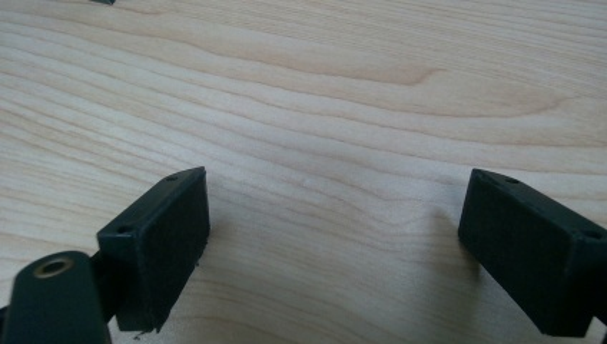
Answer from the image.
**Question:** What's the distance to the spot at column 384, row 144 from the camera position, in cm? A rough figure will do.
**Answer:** around 12 cm

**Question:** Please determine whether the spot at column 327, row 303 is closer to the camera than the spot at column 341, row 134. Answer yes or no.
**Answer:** yes

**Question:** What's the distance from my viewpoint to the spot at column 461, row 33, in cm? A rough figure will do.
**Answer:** around 14 cm

